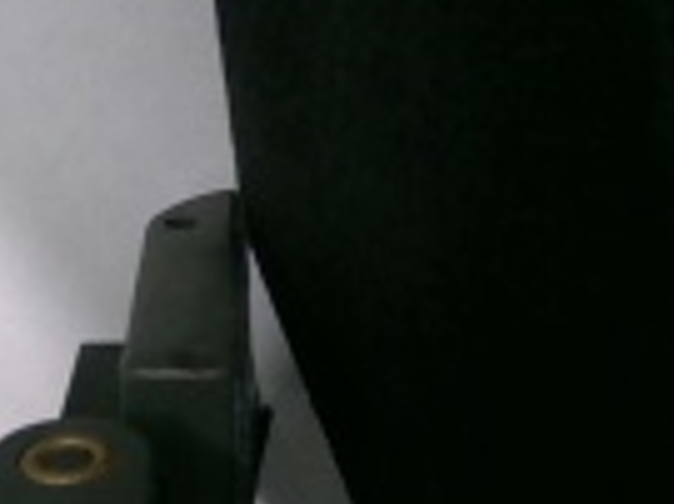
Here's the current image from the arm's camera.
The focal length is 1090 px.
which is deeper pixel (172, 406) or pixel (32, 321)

Pixel (32, 321).

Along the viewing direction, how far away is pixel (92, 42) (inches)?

5.1 inches.

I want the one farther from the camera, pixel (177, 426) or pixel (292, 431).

Pixel (292, 431).

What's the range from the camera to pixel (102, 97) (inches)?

5.0 inches.

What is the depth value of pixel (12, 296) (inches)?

4.8 inches.

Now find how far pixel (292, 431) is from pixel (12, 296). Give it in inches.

1.5 inches.

